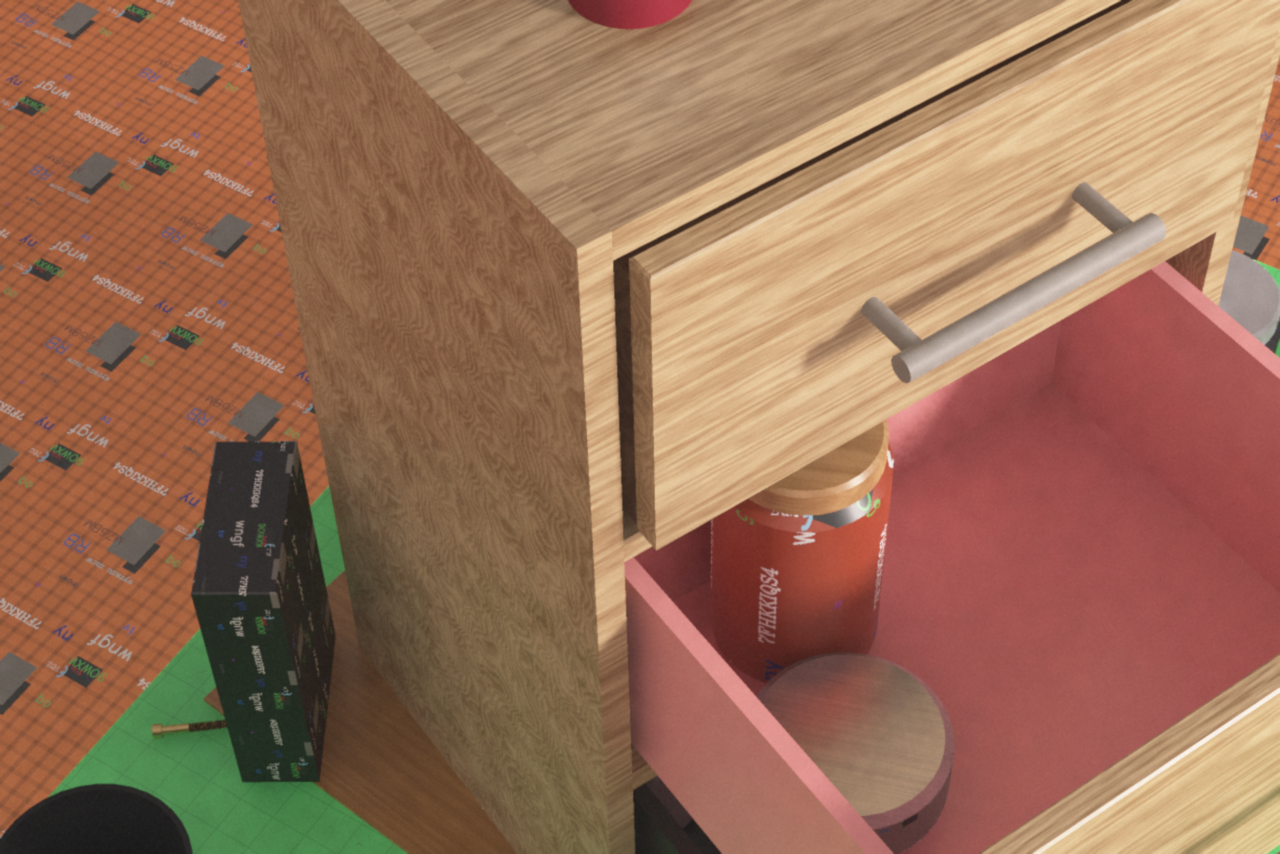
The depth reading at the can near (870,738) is 96.3 centimeters.
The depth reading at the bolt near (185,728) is 121.9 centimeters.
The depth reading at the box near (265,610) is 108.7 centimeters.
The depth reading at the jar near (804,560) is 94.5 centimeters.
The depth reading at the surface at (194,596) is 107.9 centimeters.
